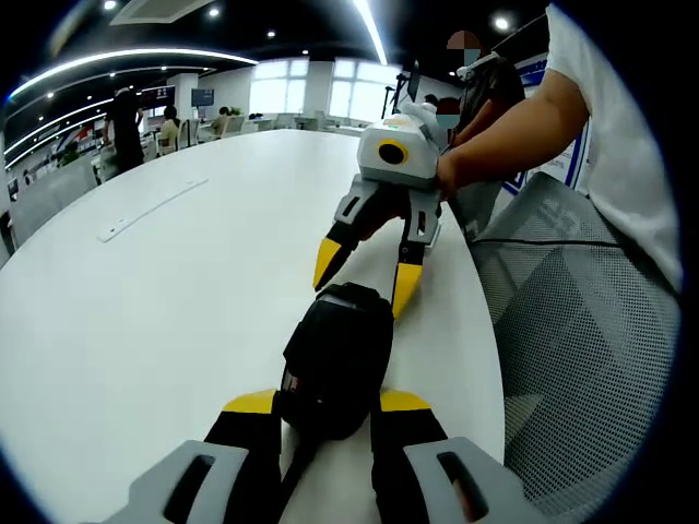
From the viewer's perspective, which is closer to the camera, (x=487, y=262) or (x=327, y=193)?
(x=487, y=262)

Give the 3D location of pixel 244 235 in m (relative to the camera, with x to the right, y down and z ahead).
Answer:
(-0.125, -0.055, 0.290)

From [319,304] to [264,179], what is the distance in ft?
1.52

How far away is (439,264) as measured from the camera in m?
0.29

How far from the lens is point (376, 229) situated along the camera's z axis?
253 mm

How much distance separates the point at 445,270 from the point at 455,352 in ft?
0.42

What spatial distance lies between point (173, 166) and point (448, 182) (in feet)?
2.78

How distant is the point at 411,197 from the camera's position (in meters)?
0.21

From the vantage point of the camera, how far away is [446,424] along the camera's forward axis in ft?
0.44

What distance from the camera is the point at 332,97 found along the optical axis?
4342 mm

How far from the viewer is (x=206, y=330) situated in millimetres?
176

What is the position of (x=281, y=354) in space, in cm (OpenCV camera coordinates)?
(-4.4, 6.2, 17.1)

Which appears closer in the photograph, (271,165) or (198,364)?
(198,364)

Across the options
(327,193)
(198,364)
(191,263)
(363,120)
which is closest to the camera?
(198,364)

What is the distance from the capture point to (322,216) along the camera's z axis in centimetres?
35.1

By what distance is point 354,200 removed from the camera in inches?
8.81

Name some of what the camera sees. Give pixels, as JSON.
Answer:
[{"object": "grey mesh chair", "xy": [569, 305]}]

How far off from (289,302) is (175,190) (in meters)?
0.45
